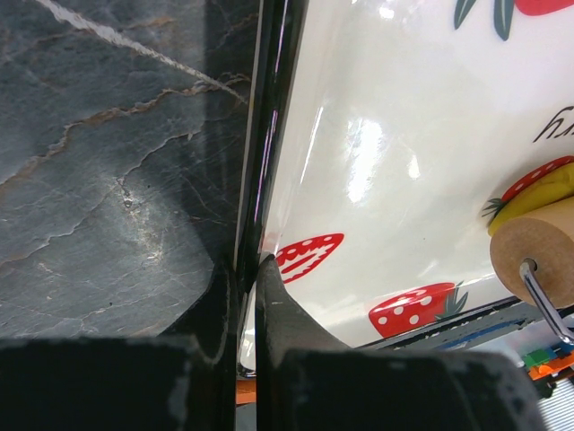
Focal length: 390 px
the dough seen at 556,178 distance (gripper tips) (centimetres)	15
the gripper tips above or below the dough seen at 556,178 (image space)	below
